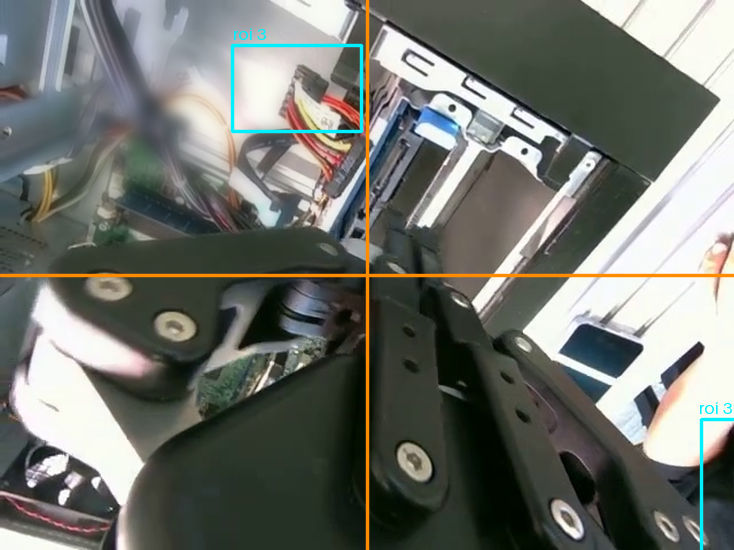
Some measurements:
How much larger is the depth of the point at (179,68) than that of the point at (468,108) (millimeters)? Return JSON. {"answer_mm": 138}
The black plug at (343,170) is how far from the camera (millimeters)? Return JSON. {"answer_mm": 164}
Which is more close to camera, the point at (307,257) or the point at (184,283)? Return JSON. {"answer": "point at (184,283)"}
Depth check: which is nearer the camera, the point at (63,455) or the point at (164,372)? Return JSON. {"answer": "point at (164,372)"}
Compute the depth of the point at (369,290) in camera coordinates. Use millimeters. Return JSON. {"answer_mm": 112}
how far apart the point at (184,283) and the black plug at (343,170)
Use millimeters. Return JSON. {"answer_mm": 97}
